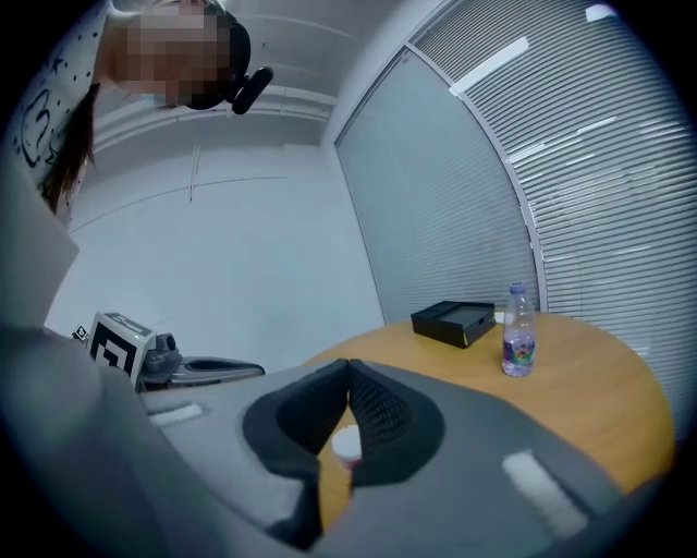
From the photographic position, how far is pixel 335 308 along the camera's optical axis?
1377 mm

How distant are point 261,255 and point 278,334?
2.055 feet

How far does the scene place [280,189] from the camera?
1.354m

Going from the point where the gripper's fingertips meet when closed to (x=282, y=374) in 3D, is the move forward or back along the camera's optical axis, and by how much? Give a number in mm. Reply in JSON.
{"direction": "back", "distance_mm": 24}

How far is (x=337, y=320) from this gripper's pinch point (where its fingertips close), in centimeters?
130.2

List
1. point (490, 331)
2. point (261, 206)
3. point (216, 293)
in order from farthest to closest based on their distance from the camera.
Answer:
point (261, 206) → point (216, 293) → point (490, 331)

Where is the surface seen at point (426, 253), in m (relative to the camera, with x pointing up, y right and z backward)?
(0.135, 0.448, -0.906)

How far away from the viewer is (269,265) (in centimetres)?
121.6

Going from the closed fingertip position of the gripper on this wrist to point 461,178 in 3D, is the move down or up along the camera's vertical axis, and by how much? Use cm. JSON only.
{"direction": "up", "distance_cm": 52.4}

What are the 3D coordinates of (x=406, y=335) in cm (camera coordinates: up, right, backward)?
(-24.9, 24.1, -65.2)

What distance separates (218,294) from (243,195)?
0.864 metres

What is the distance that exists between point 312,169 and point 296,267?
1083 millimetres

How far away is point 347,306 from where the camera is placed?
1.425 m

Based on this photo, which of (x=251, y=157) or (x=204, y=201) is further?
(x=251, y=157)

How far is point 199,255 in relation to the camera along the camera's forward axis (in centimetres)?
99.2

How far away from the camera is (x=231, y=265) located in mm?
1093

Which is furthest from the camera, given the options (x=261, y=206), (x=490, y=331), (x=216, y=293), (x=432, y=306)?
(x=261, y=206)

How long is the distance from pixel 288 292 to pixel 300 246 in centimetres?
39.7

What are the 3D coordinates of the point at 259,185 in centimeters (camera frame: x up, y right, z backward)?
(82.9, -82.5, -127.6)

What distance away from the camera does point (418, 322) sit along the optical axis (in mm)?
607

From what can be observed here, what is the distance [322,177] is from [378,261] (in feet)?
3.593

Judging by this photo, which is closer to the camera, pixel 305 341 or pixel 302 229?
pixel 305 341

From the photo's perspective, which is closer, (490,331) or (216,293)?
(490,331)

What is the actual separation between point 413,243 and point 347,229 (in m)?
0.705

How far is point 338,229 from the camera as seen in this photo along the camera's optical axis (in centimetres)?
152.1

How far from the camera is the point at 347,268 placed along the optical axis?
1503mm

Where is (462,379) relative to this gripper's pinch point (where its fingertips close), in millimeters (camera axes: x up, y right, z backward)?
(-187, 267, -192)
